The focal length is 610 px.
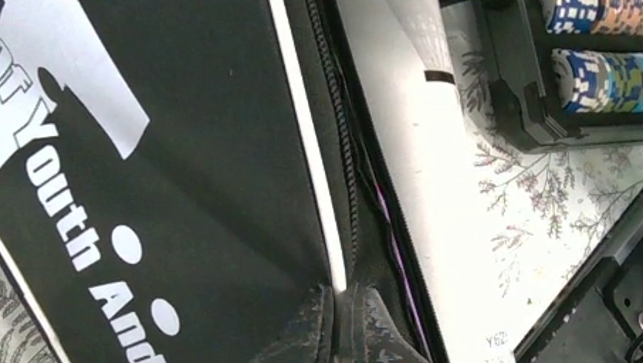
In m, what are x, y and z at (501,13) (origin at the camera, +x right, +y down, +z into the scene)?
(0.115, -0.106, 0.389)

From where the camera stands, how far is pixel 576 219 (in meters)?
0.426

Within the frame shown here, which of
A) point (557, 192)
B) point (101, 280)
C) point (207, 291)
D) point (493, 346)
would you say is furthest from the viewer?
point (557, 192)

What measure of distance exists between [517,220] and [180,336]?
0.288m

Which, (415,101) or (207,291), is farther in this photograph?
(415,101)

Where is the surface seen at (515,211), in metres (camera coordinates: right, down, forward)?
(0.132, 0.021, 0.405)

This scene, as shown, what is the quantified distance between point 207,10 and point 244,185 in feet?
0.133

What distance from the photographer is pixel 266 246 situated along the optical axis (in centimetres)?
14.7

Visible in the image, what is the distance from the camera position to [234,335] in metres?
0.161

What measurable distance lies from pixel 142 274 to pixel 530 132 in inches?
10.87

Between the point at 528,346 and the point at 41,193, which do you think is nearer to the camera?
the point at 41,193

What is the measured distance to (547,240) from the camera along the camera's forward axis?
0.411 meters

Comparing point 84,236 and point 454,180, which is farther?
point 454,180

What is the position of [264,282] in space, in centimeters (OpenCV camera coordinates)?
(-1.4, 2.5, 15.0)

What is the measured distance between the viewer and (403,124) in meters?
0.313

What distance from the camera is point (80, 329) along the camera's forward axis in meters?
0.204

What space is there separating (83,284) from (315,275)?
0.095 meters

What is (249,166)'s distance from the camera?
0.145 meters

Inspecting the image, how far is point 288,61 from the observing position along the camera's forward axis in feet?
0.438

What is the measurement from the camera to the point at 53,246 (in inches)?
7.95

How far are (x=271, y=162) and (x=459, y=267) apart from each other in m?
0.185

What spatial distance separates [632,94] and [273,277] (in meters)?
0.323

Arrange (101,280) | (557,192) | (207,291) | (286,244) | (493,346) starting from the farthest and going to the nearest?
1. (557,192)
2. (493,346)
3. (101,280)
4. (207,291)
5. (286,244)
